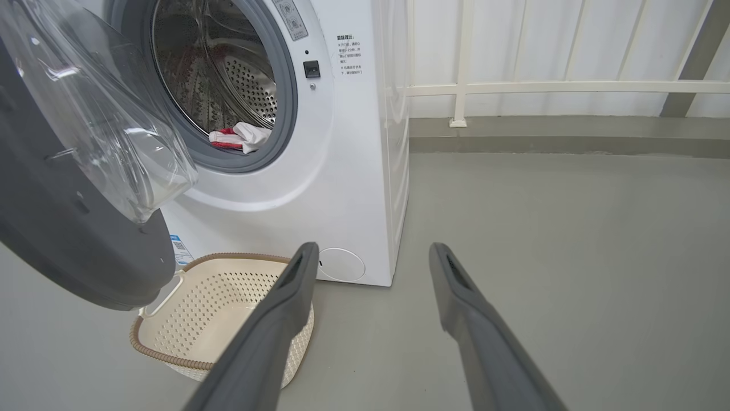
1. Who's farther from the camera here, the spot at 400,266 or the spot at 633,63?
the spot at 633,63
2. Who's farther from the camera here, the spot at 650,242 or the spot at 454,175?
the spot at 454,175
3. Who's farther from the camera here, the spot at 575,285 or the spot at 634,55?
the spot at 634,55
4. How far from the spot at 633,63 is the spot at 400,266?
1.288 m
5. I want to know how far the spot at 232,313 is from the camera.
0.669 m
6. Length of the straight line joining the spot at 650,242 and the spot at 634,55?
0.850 m
